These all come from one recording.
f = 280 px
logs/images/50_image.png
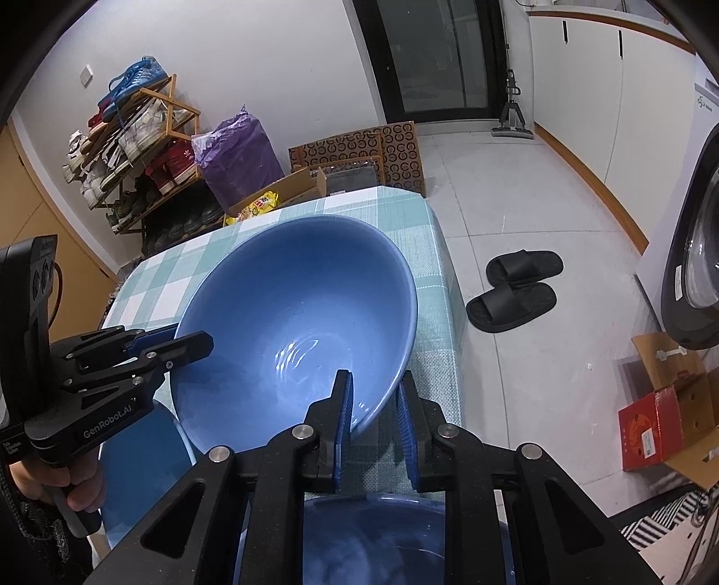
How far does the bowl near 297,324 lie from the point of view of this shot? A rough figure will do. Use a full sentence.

By my estimate, the bowl near 297,324 is 0.23 metres from the camera.

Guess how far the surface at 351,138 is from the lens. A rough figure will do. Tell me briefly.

The surface at 351,138 is at a depth of 0.87 metres.

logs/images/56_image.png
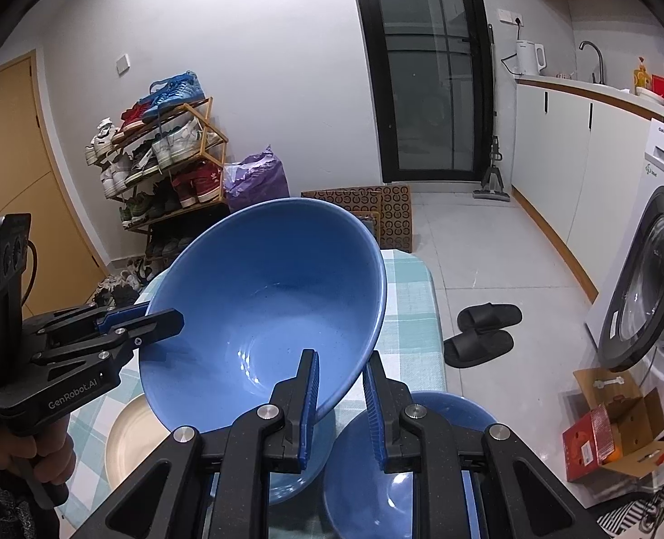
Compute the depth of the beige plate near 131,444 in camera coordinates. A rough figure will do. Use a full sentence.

The beige plate near 131,444 is at a depth of 0.27 metres.

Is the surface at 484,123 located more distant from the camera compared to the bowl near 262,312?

yep

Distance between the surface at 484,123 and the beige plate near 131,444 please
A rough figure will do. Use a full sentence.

Measured in 3D, the distance from the surface at 484,123 to the beige plate near 131,444 is 2.12 metres.

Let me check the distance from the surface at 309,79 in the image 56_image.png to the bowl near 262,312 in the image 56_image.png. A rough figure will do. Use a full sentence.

A string stretched from the surface at 309,79 in the image 56_image.png to the bowl near 262,312 in the image 56_image.png would measure 1.08 metres.

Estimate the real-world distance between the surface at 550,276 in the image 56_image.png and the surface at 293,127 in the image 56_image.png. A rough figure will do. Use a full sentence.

A straight line from the surface at 550,276 in the image 56_image.png to the surface at 293,127 in the image 56_image.png would be 1.34 metres long.

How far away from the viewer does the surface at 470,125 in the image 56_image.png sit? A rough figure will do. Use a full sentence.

In camera coordinates, the surface at 470,125 in the image 56_image.png has a depth of 1.49 metres.

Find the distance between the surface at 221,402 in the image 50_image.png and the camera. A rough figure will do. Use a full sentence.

Measured from the camera, the surface at 221,402 in the image 50_image.png is 0.16 metres away.

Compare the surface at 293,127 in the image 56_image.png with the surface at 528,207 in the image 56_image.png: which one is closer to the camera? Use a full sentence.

In the comparison between the surface at 293,127 in the image 56_image.png and the surface at 528,207 in the image 56_image.png, the closer to the camera is the surface at 293,127 in the image 56_image.png.

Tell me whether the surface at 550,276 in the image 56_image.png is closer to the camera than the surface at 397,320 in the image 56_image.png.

nope

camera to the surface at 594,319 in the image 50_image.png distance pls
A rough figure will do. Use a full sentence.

The camera's distance to the surface at 594,319 in the image 50_image.png comes out to 0.61 metres.

